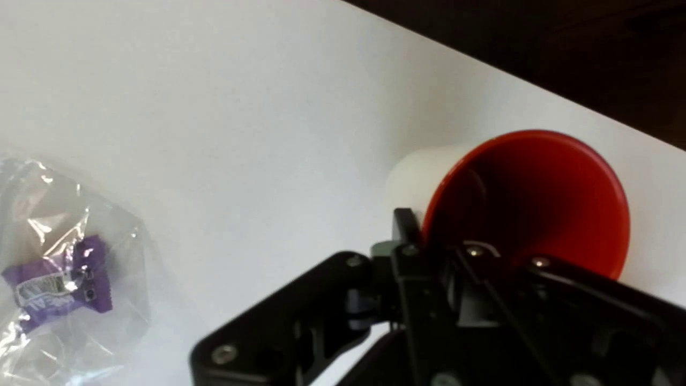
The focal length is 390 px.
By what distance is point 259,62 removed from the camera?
0.250 m

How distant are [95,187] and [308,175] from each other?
13.3cm

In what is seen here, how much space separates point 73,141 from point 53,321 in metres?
0.117

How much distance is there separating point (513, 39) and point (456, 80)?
1.039m

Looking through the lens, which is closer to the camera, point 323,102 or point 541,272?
point 541,272

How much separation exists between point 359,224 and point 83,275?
18.1cm

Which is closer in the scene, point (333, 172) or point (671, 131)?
point (333, 172)

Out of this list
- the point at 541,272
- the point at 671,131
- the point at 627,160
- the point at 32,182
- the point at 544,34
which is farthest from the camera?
the point at 544,34

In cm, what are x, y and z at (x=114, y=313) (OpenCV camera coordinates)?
(-15.5, 8.0, 26.3)

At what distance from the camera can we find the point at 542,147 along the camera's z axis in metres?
0.162

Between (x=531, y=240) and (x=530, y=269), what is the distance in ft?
0.317

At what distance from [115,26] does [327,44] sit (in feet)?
0.414

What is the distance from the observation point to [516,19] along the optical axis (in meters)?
1.144

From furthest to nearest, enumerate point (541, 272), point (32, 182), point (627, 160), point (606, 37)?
point (606, 37), point (627, 160), point (32, 182), point (541, 272)

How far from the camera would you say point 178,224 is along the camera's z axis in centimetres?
25.9

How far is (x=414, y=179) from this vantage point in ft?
0.624

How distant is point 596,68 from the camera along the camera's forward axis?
89.8 centimetres

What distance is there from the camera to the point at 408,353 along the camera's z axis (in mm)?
81

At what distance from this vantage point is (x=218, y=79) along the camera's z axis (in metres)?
0.247

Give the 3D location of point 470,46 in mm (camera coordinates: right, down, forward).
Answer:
(361, -429, 1142)

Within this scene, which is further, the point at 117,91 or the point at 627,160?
the point at 627,160

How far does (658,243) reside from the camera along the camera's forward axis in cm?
33.4

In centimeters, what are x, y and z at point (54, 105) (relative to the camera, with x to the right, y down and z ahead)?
(-17.4, -5.3, 23.4)
